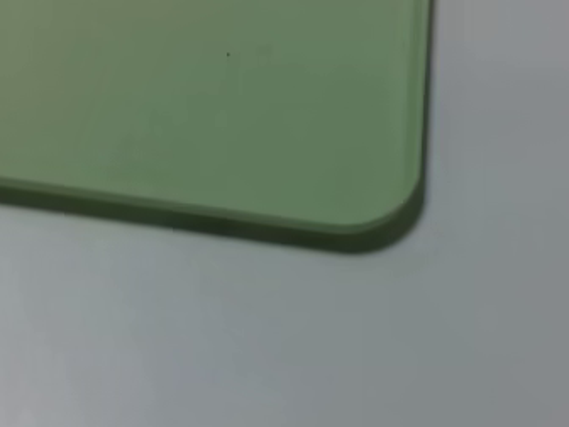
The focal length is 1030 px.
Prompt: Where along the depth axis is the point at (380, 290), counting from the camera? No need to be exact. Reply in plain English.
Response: Somewhere near 16 in.

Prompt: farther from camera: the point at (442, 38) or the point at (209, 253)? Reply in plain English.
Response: That would be the point at (442, 38).

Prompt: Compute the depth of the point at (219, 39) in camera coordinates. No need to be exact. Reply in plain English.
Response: Approximately 18 in.

